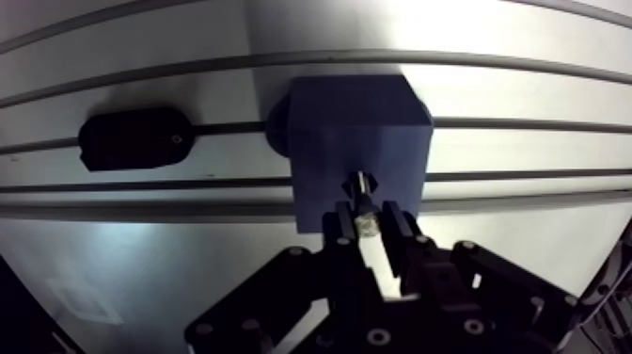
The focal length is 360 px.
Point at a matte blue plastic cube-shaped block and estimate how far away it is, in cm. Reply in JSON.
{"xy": [358, 116], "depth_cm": 18.5}
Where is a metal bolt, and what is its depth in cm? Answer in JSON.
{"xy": [472, 325], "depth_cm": 8.0}
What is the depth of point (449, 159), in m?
0.268
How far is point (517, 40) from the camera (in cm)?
20.6
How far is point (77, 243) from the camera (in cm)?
33.1
